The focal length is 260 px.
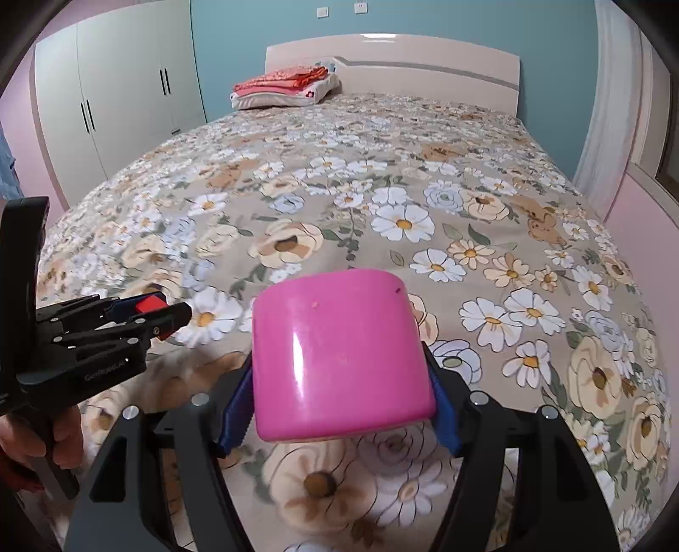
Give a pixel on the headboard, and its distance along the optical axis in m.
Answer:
(391,64), 1.155 m

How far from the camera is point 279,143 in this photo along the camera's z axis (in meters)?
0.578

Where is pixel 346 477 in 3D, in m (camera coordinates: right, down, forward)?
(0.003, 0.115, 0.121)

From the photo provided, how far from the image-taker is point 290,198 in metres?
0.349

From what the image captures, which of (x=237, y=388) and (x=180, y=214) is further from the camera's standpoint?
(x=180, y=214)

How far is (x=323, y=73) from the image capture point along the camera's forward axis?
1138 mm

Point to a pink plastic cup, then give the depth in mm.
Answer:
(340, 357), 89 mm

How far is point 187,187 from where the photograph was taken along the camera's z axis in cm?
43.9

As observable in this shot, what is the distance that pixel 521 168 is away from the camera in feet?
1.418

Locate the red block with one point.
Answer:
(149, 304)

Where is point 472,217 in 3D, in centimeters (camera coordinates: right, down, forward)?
(16.8, -8.4, 29.8)

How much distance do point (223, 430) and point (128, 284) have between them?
30.7 cm

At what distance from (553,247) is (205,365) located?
0.403m

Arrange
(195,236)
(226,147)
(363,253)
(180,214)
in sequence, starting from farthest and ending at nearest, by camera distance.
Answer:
1. (226,147)
2. (180,214)
3. (195,236)
4. (363,253)

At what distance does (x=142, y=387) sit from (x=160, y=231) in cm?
26.4

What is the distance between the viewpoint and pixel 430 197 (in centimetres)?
33.4

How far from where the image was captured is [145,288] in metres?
0.246

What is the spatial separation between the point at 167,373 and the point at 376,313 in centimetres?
19.0

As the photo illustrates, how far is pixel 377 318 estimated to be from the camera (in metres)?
0.097

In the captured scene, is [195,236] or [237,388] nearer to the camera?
[237,388]
